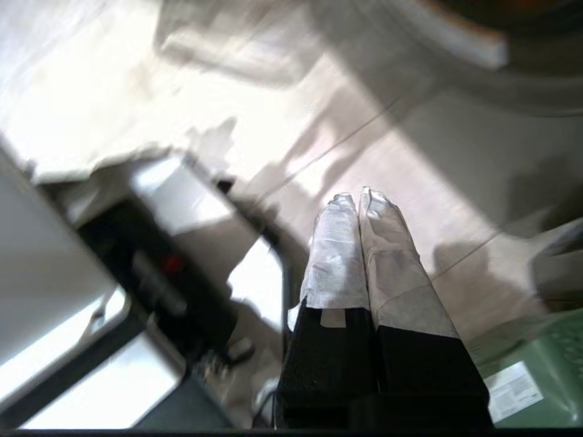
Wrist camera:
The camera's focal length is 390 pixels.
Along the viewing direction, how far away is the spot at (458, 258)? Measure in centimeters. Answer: 73.1 cm
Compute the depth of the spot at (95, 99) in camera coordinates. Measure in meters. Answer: 0.998 m
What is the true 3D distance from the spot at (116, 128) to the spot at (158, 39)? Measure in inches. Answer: 9.7 in
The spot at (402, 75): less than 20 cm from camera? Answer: no
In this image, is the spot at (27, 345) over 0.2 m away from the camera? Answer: yes
